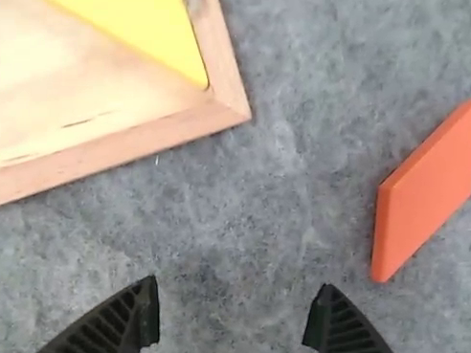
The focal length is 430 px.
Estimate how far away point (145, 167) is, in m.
0.15
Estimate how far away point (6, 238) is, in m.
0.14
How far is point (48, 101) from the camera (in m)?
0.14
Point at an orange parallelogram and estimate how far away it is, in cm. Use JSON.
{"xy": [426, 191], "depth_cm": 15.7}
